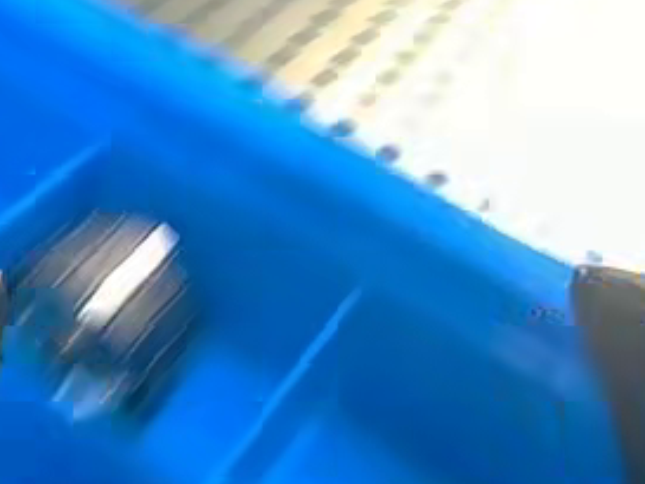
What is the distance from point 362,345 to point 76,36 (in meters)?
0.078

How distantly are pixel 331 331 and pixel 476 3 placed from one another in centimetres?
20.6

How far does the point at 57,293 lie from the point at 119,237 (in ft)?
0.052

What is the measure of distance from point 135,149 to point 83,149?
0.012m

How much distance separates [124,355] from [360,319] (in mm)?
43

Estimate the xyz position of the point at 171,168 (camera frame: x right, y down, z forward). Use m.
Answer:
(-0.028, -0.014, 0.170)

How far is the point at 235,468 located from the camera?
138 mm

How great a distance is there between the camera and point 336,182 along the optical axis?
160 millimetres

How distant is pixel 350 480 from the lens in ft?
0.561

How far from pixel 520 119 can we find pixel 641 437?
20.7 centimetres

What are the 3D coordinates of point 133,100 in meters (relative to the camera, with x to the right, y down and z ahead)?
(-0.035, -0.026, 0.167)

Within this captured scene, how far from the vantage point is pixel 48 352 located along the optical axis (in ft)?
0.497

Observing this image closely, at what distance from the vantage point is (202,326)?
0.578ft

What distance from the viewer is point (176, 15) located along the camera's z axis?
0.284 metres

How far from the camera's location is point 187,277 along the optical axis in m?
0.177

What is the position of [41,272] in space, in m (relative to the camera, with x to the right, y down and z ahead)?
(-0.048, 0.005, 0.154)

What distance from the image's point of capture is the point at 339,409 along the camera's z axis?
7.00 inches

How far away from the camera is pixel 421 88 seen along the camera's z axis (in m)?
0.288
